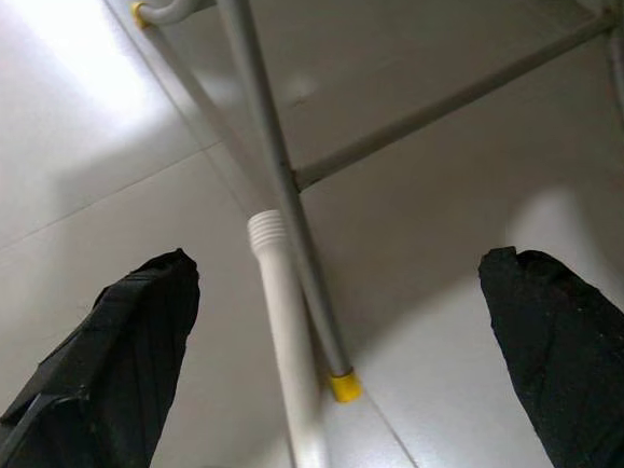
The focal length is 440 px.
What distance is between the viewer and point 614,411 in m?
0.064

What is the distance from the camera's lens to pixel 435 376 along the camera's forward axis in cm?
47.3

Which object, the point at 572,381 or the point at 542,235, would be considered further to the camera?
the point at 542,235

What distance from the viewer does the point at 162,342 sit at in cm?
8.1

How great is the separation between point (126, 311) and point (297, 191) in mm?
324

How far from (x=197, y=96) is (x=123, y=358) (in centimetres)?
60.8

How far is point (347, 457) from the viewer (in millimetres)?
434

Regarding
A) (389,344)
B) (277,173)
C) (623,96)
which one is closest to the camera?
(277,173)

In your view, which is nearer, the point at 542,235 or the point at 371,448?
the point at 371,448

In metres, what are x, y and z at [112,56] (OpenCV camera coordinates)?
(-0.295, -0.262, 0.641)

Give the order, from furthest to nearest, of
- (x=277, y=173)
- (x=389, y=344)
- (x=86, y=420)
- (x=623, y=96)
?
1. (x=623, y=96)
2. (x=389, y=344)
3. (x=277, y=173)
4. (x=86, y=420)

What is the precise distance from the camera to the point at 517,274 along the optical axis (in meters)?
0.089

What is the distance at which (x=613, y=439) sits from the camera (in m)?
0.064

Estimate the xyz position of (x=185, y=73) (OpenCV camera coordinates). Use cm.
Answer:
(-18.4, -23.3, 63.5)

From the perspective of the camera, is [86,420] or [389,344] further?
[389,344]

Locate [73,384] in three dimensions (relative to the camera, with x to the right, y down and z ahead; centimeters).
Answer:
(-3.2, 2.0, 5.9)

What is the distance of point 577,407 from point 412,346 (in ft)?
1.399

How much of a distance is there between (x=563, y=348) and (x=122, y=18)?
0.767m

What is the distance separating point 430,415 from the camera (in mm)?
457

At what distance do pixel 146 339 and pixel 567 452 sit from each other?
2.82 inches

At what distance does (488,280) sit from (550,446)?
0.034 meters

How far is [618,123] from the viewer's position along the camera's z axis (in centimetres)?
62.3

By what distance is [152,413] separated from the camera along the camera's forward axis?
0.252 feet
